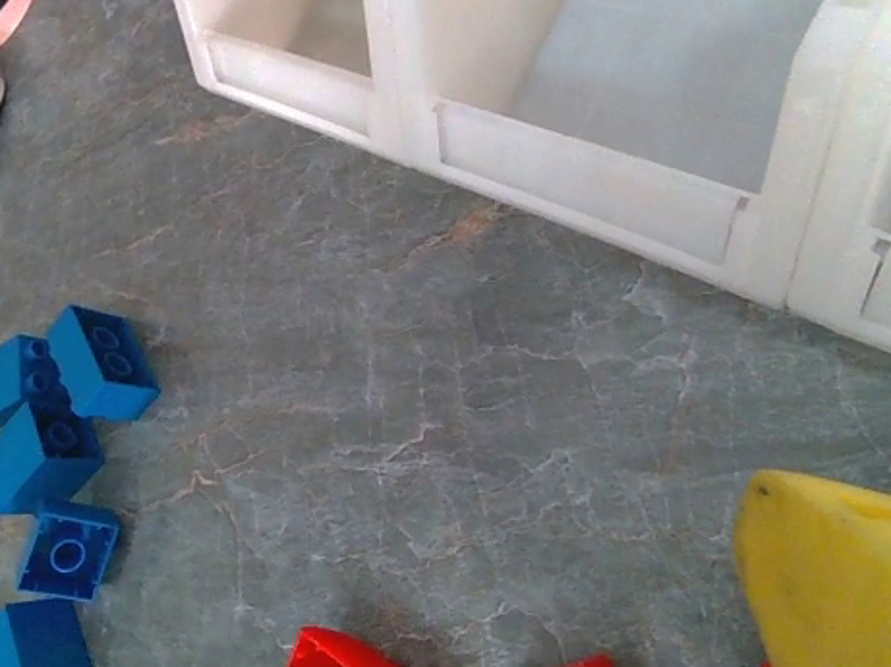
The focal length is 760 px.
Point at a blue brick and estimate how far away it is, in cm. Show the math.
Location: (107, 374)
Edges: (78, 308), (126, 420)
Size in pixels = √((126 − 78)² + (420 − 308)²) = 122 px
Real size ≈ 5.4 cm
Depth = focal length × real size ÷ size in pixels = 760 × 5.4 ÷ 122 = 33.6 cm
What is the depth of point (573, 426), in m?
0.231
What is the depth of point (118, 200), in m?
0.387
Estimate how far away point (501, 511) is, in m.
0.235
